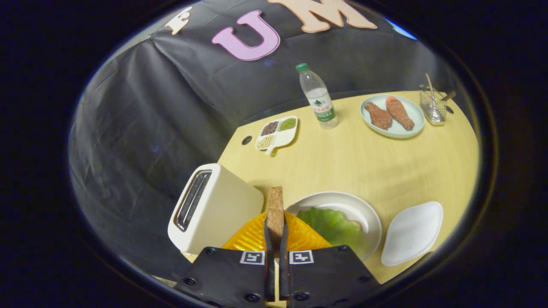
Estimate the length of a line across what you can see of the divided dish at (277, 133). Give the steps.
Real size ≈ 17.9 cm
Edge pixels: (254, 145), (298, 123)
Size in the image = √((298 - 254)² + (145 - 123)²) = 49 px
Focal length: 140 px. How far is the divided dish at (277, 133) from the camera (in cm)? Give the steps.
Distance from the camera = focal length × real size / size in the image = 140 × 17.9 / 49 = 51.1 cm
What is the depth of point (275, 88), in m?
0.563
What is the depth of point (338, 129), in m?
0.380
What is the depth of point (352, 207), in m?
0.213
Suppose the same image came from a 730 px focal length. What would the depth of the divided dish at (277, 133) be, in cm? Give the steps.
Distance from the camera = focal length × real size / size in the image = 730 × 17.9 / 49 = 266.7 cm
